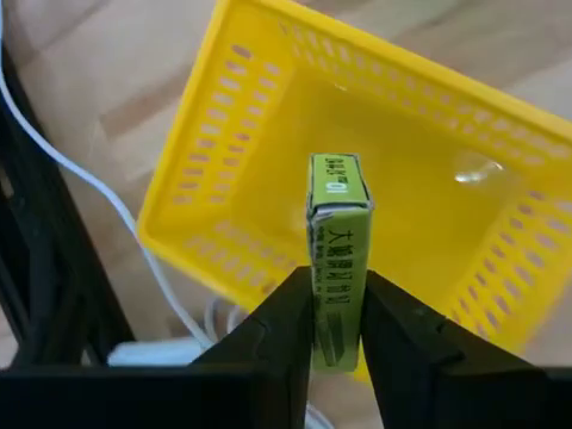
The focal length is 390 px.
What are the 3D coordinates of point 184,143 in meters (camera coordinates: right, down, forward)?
(-0.043, -0.030, 0.164)

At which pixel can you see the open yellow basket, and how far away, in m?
(440, 250), 0.182 m

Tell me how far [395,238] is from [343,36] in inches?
3.91

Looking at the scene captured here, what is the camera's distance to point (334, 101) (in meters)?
0.189

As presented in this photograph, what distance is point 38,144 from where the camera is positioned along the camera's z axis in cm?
24.7

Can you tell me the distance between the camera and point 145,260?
242mm

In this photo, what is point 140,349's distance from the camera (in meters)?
0.222

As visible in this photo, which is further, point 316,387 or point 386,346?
point 316,387

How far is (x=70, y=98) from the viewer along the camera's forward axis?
248mm

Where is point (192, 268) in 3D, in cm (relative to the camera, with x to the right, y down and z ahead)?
(-3.9, 2.3, 16.2)

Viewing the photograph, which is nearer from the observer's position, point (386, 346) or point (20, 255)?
point (386, 346)

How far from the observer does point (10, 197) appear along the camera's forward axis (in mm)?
257

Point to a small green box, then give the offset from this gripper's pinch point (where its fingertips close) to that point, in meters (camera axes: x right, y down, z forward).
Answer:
(339, 204), offset (-0.004, -0.022, -0.033)

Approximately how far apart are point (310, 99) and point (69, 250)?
0.557 feet

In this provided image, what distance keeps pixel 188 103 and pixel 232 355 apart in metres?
0.119

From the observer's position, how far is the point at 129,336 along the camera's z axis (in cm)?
24.9

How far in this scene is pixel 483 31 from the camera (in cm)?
16.6

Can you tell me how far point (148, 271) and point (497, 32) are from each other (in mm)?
225
